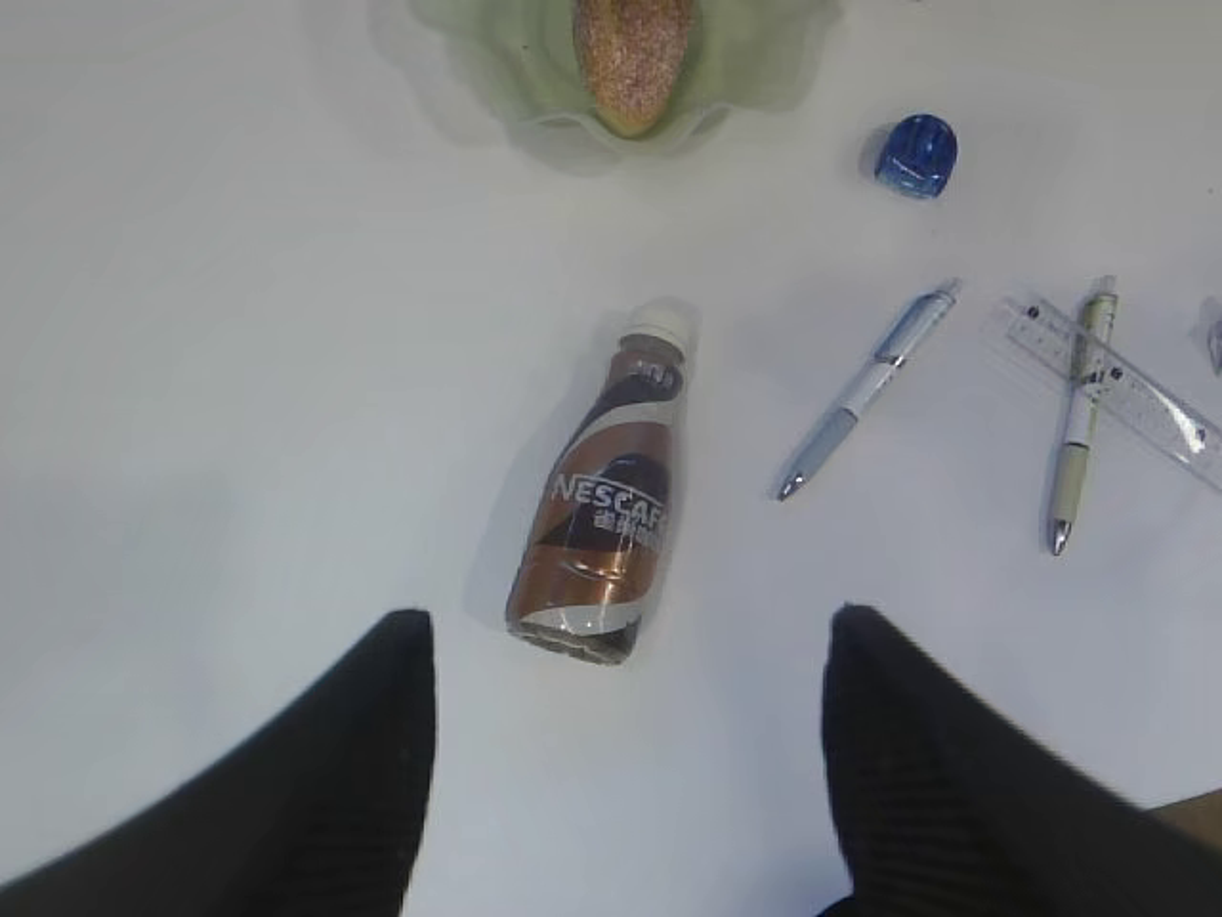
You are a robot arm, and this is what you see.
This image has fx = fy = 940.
Prompt: The bottle — how wide is it in reality, in inches? Leave out the unit.
Response: 2.1

Prompt: What's the z-distance of the bottle from the camera, in inches? Leave out the unit.
Response: 15.1

Prompt: If I'm looking through this camera, how far away is the bread, in inches? Leave out the unit.
Response: 18.1

Prompt: Find the real distance, not the image one, between the bottle seen at column 587, row 581 and the bread seen at column 631, row 42. In inches, please. Leave out the unit.
Response: 10.3

